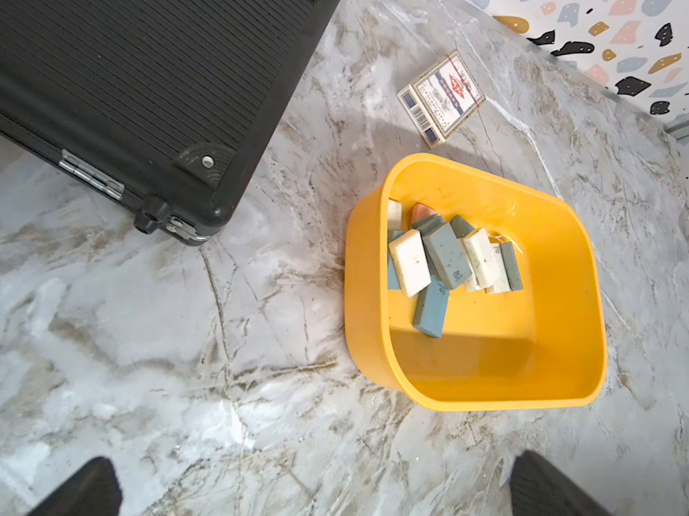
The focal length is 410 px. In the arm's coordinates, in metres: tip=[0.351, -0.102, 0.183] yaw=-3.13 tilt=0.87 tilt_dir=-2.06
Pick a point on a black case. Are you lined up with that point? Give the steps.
Black case: pixel (106, 8)
Spot straight below the gripper: (173, 408)
Error right in the image ≈ -0.060 m
Error up in the image ≈ 0.186 m
Image right, in the arm's axes = (cos(yaw), sin(yaw)) = (cos(-3.13), sin(-3.13)) = (-1.000, -0.012)
Image up, in the arm's axes = (-sin(yaw), cos(yaw)) = (0.012, -1.000)
Move = error right × image right + error up × image up = -0.060 × (-1.000, -0.012) + 0.186 × (0.012, -1.000) = (0.062, -0.185) m
Goal = tip + move = (0.351, -0.102) + (0.062, -0.185) = (0.413, -0.287) m
Length of the move = √(0.062² + (-0.185)²) = 0.195 m
Lined up (within 0.02 m)? 0.195 ≥ 0.02, so no
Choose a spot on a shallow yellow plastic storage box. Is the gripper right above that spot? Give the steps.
Shallow yellow plastic storage box: pixel (520, 349)
Spot straight below the gripper: (173, 408)
Error right in the image ≈ 0.313 m
Error up in the image ≈ 0.033 m
Image right, in the arm's axes = (cos(yaw), sin(yaw)) = (cos(-3.13), sin(-3.13)) = (-1.000, -0.012)
Image up, in the arm's axes = (-sin(yaw), cos(yaw)) = (0.012, -1.000)
Move = error right × image right + error up × image up = 0.313 × (-1.000, -0.012) + 0.033 × (0.012, -1.000) = (-0.313, -0.037) m
Goal = tip + move = (0.351, -0.102) + (-0.313, -0.037) = (0.038, -0.139) m
Length of the move = √((-0.313)² + (-0.037)²) = 0.315 m
Lined up (within 0.02 m)? 0.315 ≥ 0.02, so no
